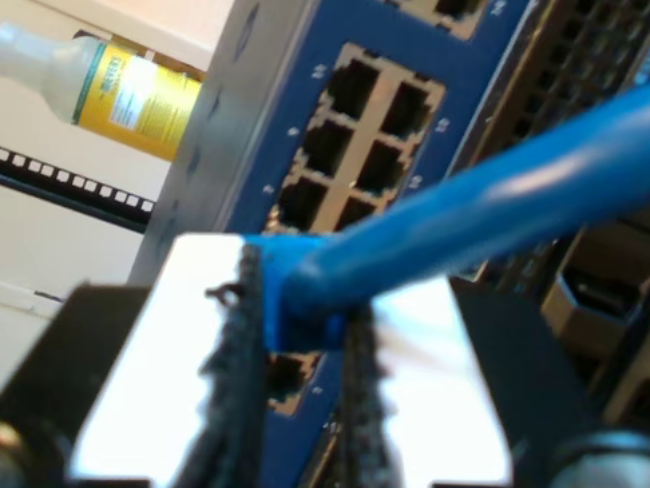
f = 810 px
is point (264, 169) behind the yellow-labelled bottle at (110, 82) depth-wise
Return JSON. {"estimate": false}
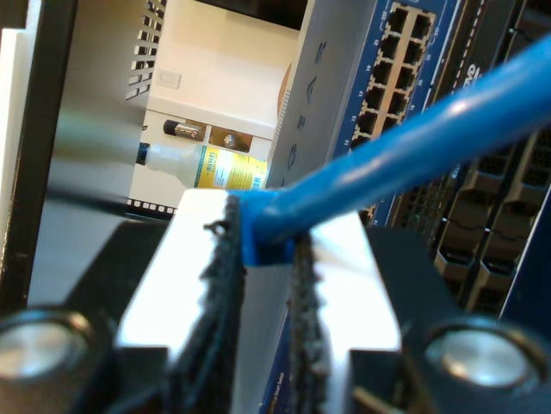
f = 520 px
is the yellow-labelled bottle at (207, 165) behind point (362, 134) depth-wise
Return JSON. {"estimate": true}
